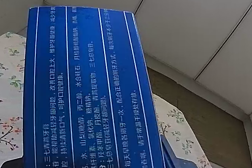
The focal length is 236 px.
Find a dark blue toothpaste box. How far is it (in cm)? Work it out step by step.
Position in the image: (89, 108)
Opposite edges: (23, 146), (157, 127)
Size in pixels = sqrt((157 - 23)**2 + (146 - 127)**2) = 135 px
True size ~ 5.7 cm
Distance from the camera = focal length * true size / size in pixels = 236 * 5.7 / 135 = 10.0 cm
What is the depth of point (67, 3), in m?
1.001
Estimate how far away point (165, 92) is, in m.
1.038
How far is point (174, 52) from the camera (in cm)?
100.7
